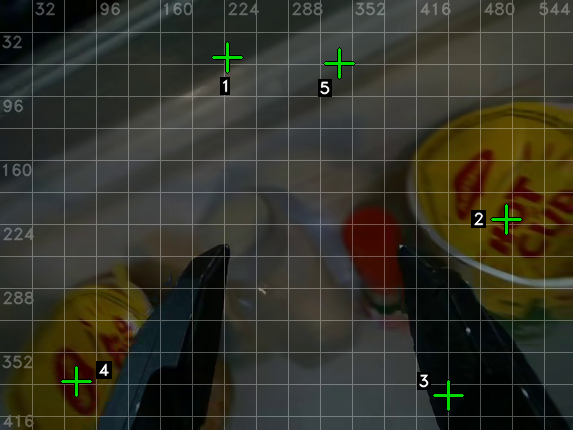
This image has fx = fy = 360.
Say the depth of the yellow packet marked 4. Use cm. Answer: Roughly 18 cm.
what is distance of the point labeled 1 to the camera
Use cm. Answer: The depth is 14 cm.
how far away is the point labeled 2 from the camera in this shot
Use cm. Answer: It's roughly 17 cm from the lens.
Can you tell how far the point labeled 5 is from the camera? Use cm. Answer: Maybe 14 cm.
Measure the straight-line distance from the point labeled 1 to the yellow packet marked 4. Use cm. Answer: approx 18 cm
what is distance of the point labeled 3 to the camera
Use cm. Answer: That's 7 cm.
